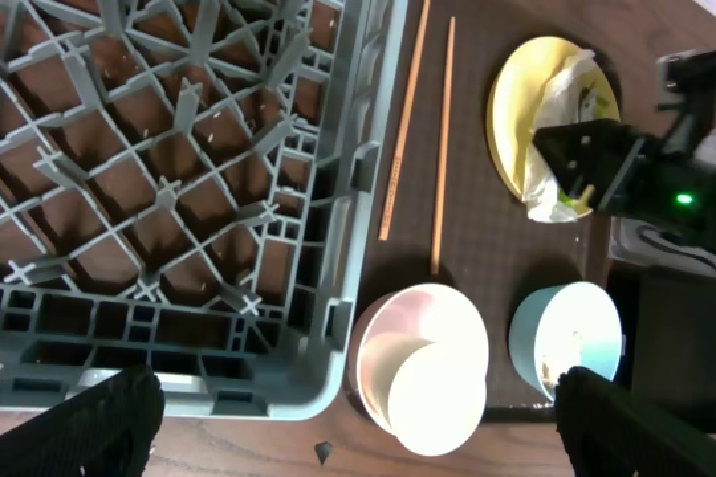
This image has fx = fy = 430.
If I tell the robot to shift its gripper leftward in the camera frame, will that help it reach the chopstick located at [448, 65]? -> no
If the grey dish rack located at [33, 335] were slid sideways to the nearer side edge of the photo, which edge would it reach, left or right? -> left
